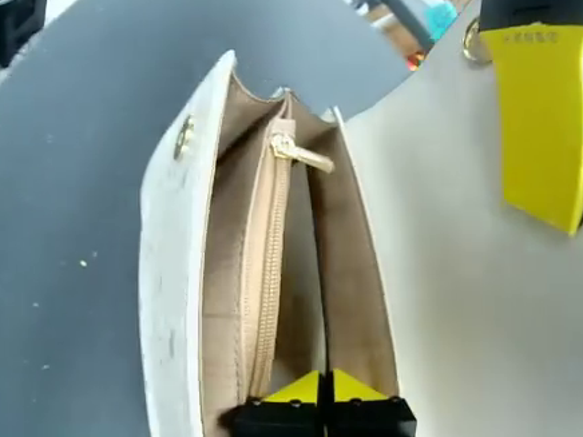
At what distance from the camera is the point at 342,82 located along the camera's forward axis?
0.39m

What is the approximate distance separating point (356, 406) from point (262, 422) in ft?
0.09

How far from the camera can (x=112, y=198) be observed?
174 mm

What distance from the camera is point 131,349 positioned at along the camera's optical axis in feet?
0.52

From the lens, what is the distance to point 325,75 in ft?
1.18

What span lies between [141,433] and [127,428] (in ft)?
0.04

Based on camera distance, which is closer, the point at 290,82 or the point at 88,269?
the point at 88,269

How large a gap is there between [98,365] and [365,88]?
0.49 metres

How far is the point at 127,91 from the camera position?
7.56 inches

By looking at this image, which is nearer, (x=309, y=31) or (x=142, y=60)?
(x=142, y=60)

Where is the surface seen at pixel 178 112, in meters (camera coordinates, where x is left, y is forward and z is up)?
(0.098, 0.219, 0.093)

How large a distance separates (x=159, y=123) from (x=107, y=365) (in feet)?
0.60

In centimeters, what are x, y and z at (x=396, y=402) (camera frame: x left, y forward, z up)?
(-3.1, 6.7, -5.5)

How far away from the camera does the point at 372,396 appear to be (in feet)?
0.25

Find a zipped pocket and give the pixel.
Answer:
[265, 239]

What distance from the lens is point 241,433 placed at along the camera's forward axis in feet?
0.19

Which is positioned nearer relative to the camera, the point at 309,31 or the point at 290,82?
the point at 290,82

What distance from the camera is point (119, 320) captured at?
158 millimetres
